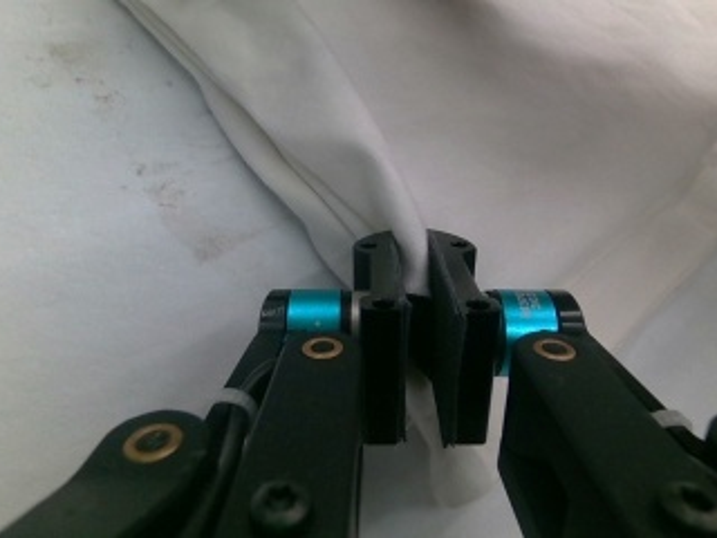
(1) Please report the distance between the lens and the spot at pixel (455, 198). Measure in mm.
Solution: 140 mm
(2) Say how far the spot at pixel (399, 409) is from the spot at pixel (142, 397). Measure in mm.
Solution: 49 mm
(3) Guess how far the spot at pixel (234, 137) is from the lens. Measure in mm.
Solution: 116 mm
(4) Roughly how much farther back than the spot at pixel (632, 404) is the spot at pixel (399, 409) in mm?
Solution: 24 mm
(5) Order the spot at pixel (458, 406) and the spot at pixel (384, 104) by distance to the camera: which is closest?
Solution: the spot at pixel (458, 406)
